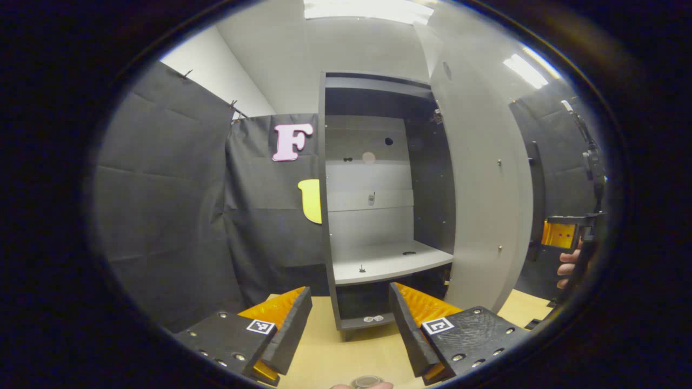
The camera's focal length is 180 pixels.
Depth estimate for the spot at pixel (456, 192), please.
47.5 cm
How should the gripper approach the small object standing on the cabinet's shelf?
Move in slowly through the open front and pinch it gently, keeping the jaws clear of the cabinet's sides and shelf.
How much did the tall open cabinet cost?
Can't tell from the photo
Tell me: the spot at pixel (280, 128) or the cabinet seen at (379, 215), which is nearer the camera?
the cabinet seen at (379, 215)
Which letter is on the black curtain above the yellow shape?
A pink letter F
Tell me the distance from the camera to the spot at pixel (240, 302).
80.8 cm
